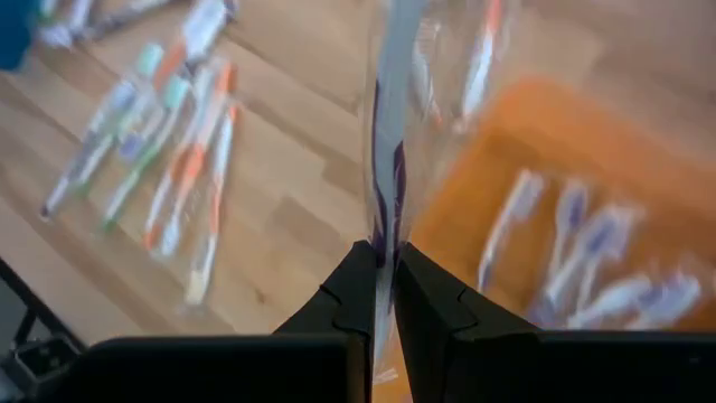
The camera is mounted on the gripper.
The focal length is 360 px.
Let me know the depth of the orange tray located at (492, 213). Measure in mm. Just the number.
256

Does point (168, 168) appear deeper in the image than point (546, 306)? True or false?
true

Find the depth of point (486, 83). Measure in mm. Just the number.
255

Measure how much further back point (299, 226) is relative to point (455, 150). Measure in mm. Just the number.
44

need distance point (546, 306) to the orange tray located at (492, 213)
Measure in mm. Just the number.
68

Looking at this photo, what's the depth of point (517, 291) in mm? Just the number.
253

